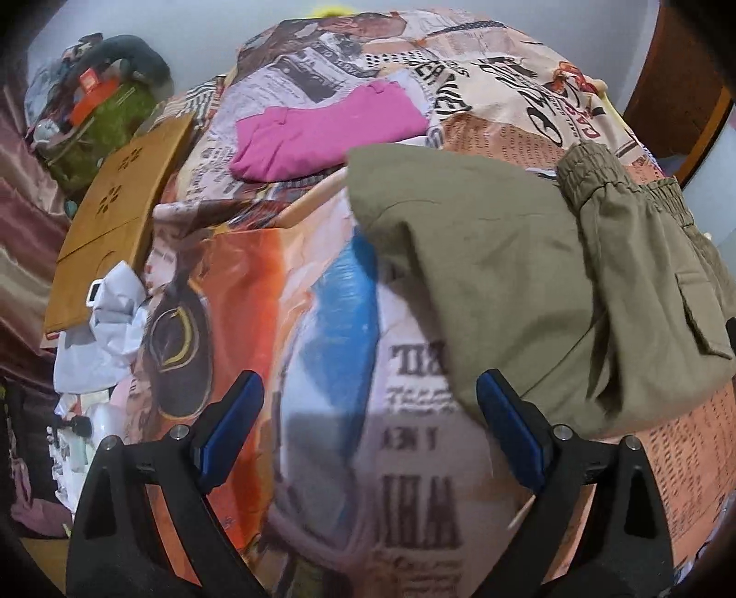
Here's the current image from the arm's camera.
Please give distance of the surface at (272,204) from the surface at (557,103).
42.9 cm
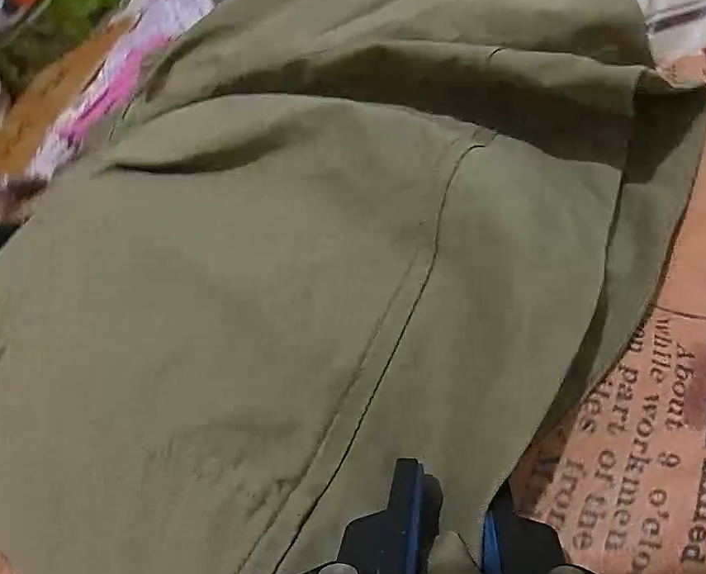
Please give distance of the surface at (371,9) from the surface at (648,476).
24.0 cm
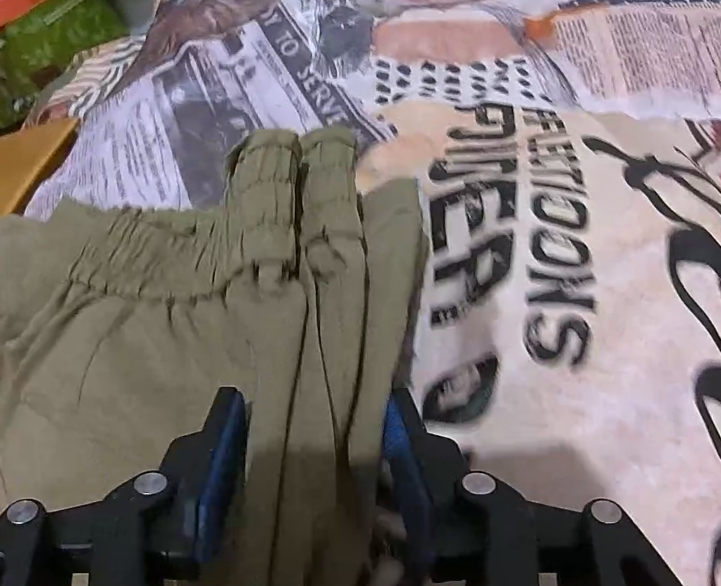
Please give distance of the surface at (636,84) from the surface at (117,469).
35.9 cm
